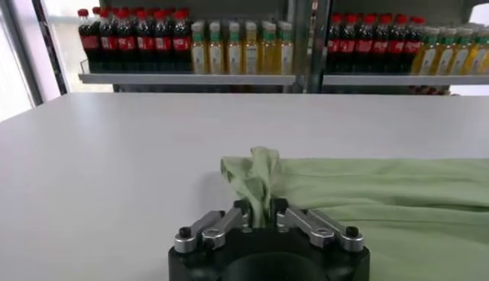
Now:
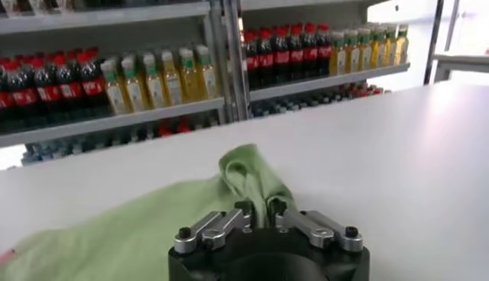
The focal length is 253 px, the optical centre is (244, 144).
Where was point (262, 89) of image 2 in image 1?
[336, 75]
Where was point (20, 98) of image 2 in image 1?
[123, 43]
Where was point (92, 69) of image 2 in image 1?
[183, 28]
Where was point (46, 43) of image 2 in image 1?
[148, 0]
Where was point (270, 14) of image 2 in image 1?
out of view
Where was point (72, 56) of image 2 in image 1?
[168, 14]
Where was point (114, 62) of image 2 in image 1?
[202, 25]
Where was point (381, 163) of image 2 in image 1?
[465, 153]
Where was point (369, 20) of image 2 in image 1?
[472, 20]
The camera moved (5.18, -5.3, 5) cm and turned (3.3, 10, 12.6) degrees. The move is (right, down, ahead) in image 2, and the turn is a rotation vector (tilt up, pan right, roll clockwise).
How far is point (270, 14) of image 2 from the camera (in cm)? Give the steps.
In image 1: out of view, so can't triangulate
Depth by eye ≈ 132.5 cm
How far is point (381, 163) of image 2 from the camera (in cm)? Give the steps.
In image 1: (465, 153)
Lens distortion: small
With the camera's turn undone = (465, 153) rotated by (-3.3, -10, -12.6) degrees = (396, 127)
Disparity in y = 127 - 163 = -36 px
Pixels from centre = 127 - 144 = -17 px
Depth = (focal length · move down - pixels from centre · move ahead) / disparity = (253 · (-5.3) - (-17) · 5) / (-36) = (-1340.9 - (-85)) / (-36) = -1255.9 / (-36) = 34.9 cm
